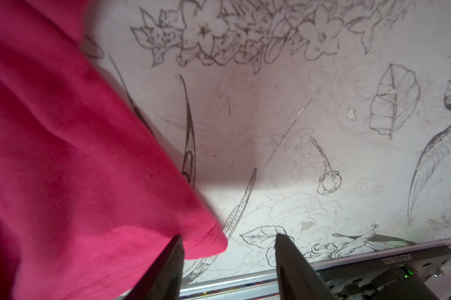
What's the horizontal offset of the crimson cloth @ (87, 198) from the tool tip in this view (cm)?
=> 6.8 cm to the left.
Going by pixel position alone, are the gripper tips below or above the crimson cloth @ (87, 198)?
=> Below.
